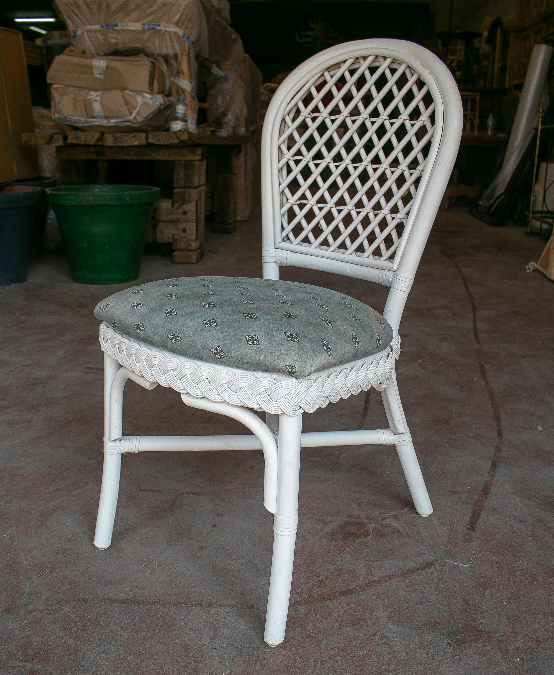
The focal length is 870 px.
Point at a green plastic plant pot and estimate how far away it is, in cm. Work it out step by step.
Pixel: (103, 228)
Edges: (96, 185), (113, 282)
Apparent span = √((113 - 96)² + (282 - 185)²) = 98 px
Actual span ≈ 37.2 cm
Distance from the camera = focal length · actual span / apparent span = 870 · 37.2 / 98 = 330.2 cm
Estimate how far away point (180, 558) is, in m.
1.96
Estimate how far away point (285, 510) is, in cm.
178.4
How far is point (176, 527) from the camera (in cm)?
202.5
